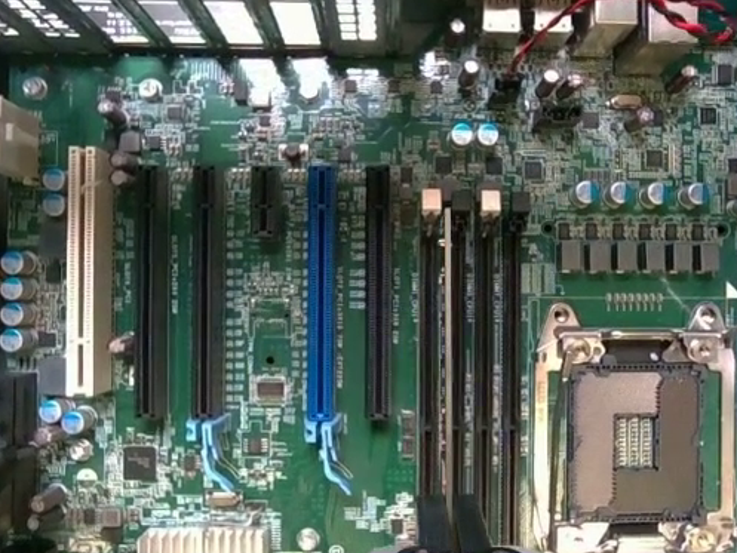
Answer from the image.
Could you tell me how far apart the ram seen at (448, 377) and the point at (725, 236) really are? 12 cm
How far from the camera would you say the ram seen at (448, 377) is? 21 cm
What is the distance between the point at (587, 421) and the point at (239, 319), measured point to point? 13 cm
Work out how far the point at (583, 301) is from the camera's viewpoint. 21 cm
